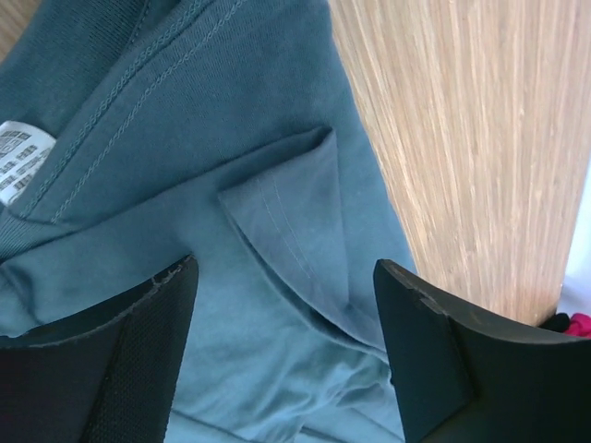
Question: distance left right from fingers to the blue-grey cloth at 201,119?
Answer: 1 inch to the left, approximately.

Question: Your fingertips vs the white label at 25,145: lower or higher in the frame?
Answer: The fingertips are lower in the frame.

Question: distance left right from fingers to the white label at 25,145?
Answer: 3 inches to the left, approximately.

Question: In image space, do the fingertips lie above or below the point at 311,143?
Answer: The fingertips appear below the point at 311,143 in the 2D image.

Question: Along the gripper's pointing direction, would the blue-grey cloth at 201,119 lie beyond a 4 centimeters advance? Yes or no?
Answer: No.

